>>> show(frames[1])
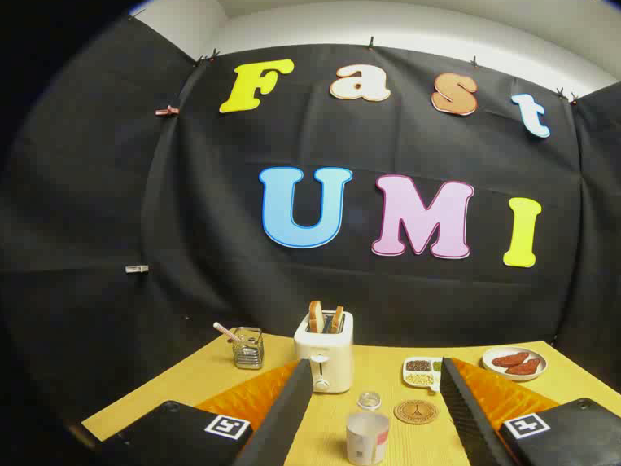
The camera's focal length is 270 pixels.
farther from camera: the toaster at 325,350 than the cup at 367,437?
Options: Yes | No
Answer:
Yes
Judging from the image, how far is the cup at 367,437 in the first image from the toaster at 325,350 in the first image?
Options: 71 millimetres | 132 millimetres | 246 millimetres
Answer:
246 millimetres
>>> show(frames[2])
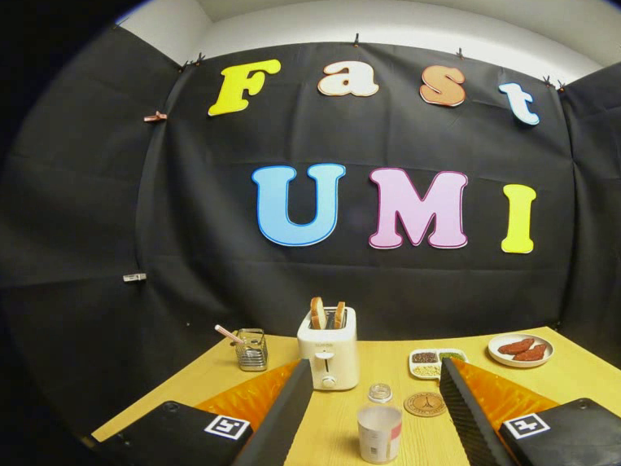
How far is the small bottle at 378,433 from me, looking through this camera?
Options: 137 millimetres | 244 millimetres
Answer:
244 millimetres
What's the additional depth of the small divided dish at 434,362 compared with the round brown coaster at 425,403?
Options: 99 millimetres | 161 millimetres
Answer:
161 millimetres
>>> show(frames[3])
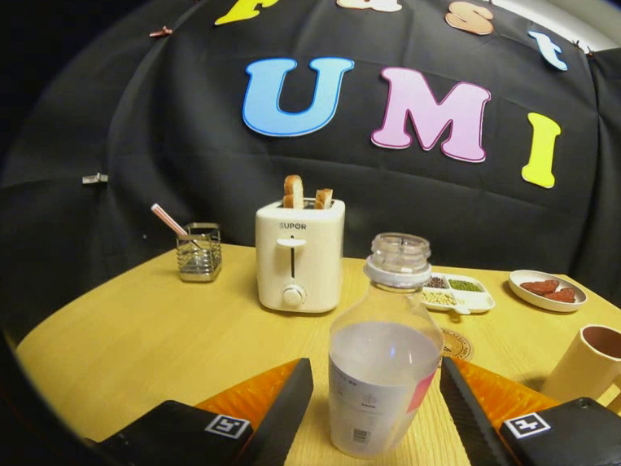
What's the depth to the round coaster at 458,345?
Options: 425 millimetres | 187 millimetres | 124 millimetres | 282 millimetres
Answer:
282 millimetres
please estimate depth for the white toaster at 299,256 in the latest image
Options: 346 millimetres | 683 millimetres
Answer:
346 millimetres
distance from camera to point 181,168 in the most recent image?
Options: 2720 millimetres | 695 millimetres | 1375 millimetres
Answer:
695 millimetres
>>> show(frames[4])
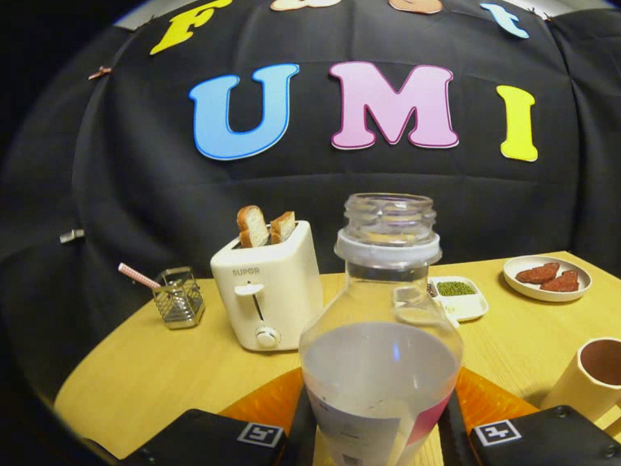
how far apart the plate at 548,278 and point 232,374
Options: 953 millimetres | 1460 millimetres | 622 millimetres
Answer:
622 millimetres
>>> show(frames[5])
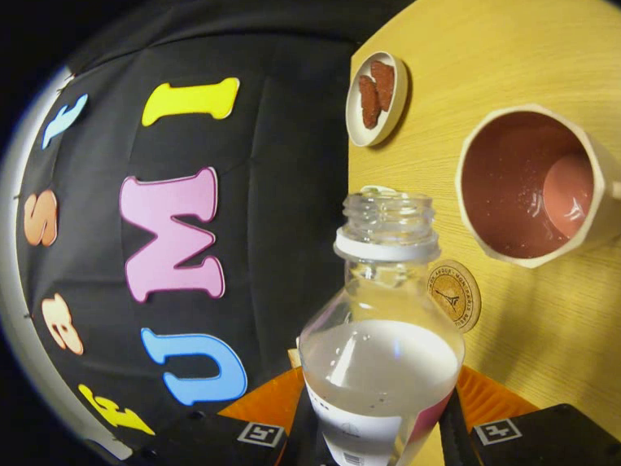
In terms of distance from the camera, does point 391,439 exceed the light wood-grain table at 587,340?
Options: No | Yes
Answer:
No
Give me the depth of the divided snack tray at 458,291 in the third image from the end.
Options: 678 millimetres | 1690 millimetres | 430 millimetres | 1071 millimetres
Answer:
430 millimetres
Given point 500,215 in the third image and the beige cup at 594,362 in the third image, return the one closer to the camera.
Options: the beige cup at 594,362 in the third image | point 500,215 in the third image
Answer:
the beige cup at 594,362 in the third image
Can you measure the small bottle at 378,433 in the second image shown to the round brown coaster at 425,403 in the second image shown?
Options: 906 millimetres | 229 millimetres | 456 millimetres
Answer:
229 millimetres
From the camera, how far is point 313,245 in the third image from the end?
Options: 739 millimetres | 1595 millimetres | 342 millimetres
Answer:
342 millimetres
